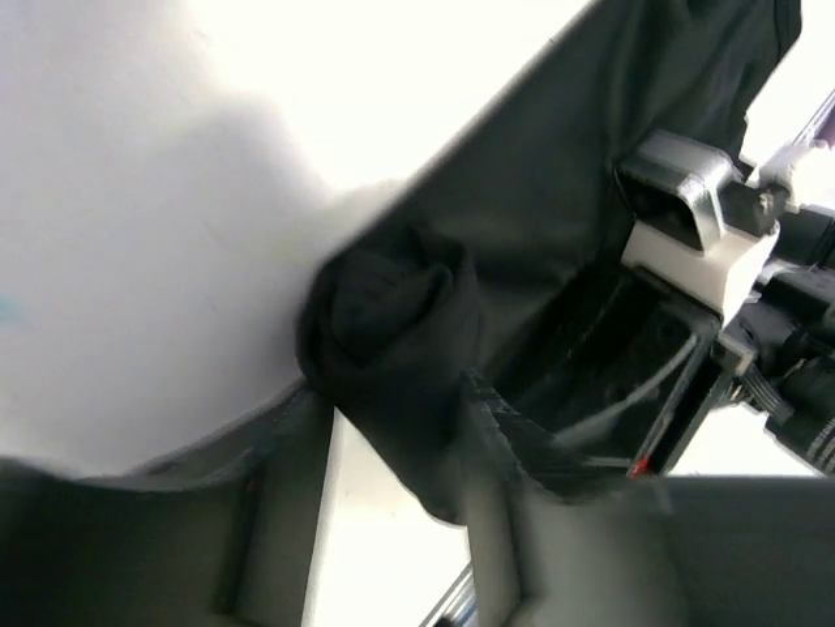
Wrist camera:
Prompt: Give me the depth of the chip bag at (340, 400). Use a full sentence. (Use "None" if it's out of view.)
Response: None

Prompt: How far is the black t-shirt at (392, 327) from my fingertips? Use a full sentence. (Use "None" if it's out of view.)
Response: Distance from the claw tips to the black t-shirt at (392, 327) is estimated at 0.8 in.

